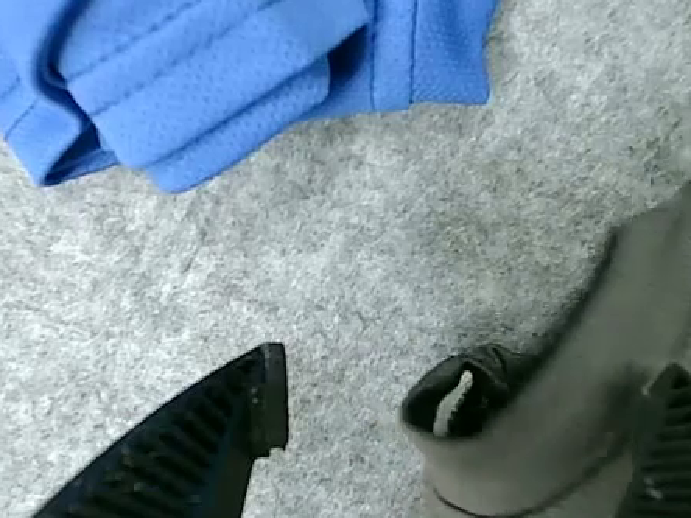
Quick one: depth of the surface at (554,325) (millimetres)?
176mm.
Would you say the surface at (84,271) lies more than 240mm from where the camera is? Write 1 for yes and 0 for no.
0
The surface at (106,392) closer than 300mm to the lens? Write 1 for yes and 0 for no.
1
